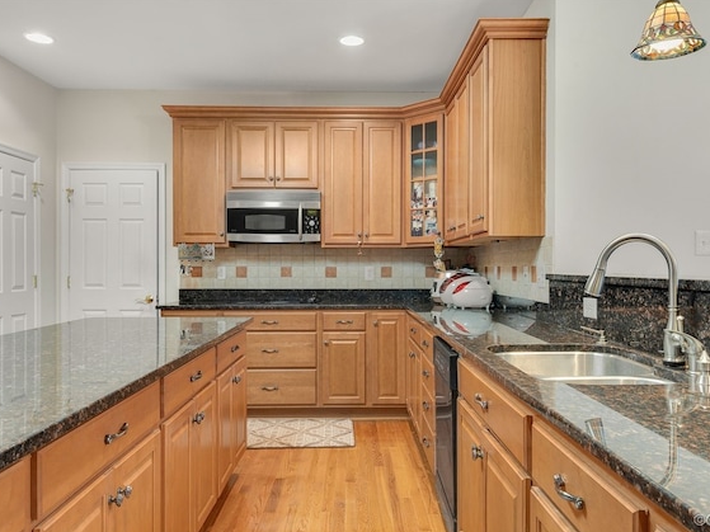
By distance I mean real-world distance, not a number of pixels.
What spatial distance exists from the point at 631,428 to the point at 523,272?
7.37ft

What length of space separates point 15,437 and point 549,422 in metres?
1.00

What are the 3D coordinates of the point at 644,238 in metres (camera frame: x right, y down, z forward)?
(0.84, -0.08, 1.44)

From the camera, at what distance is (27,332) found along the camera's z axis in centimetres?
217

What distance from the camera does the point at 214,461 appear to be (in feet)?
7.20

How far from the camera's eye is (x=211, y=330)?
233cm

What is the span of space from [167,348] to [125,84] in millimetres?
3376

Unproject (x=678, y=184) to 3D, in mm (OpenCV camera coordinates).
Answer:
(1619, -407, 2480)

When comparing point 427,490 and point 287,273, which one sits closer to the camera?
point 427,490

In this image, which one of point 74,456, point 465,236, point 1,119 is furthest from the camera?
point 1,119

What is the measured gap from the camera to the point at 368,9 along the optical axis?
303cm

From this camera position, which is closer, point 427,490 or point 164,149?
point 427,490

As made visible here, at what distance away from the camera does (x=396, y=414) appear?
13.1 ft

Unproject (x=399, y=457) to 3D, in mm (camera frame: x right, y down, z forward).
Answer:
(275, 1185, 3109)

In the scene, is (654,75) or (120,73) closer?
(654,75)

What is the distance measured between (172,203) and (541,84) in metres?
3.16

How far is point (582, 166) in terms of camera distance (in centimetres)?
256

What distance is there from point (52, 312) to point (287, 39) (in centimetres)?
305

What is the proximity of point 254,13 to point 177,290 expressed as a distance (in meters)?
2.43

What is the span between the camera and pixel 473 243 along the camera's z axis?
3700 millimetres

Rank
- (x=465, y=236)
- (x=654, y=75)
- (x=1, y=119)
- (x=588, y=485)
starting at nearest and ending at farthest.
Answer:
1. (x=588, y=485)
2. (x=654, y=75)
3. (x=465, y=236)
4. (x=1, y=119)

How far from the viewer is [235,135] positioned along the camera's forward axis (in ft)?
13.5

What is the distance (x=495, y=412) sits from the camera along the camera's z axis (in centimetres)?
145
